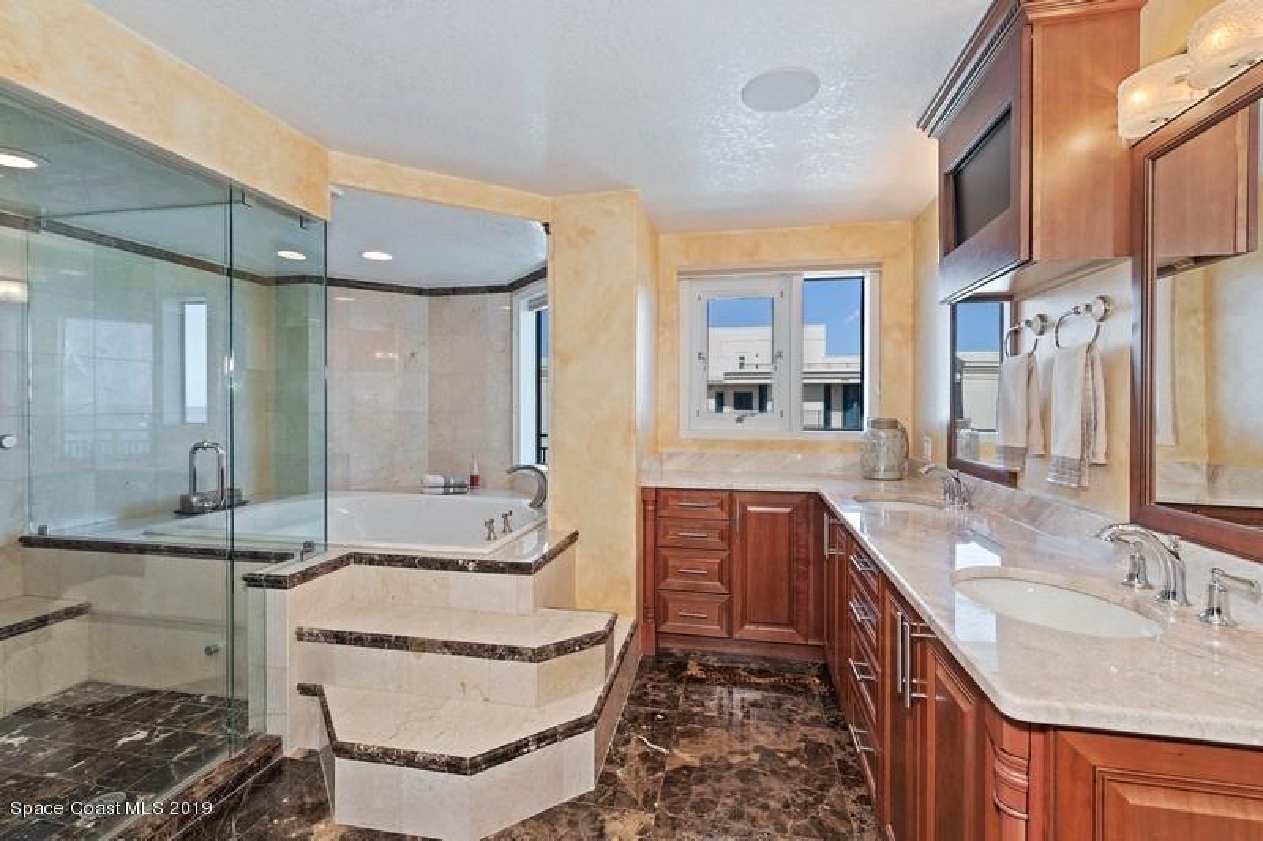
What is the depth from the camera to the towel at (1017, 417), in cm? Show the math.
Edges: (1020, 354), (1020, 467)
Actual span across the view ≈ 35.7 cm
Apparent span = 467 − 354 = 113 px
Focal length ≈ 530 px
Distance = focal length × actual span / apparent span = 530 × 35.7 / 113 = 167.4 cm
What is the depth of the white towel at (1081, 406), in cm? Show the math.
Edges: (1081, 343), (1077, 488)
Actual span across the view ≈ 37.3 cm
Apparent span = √((1081 − 1077)² + (488 − 343)²) = 145 px
Distance = focal length × actual span / apparent span = 530 × 37.3 / 145 = 136.3 cm
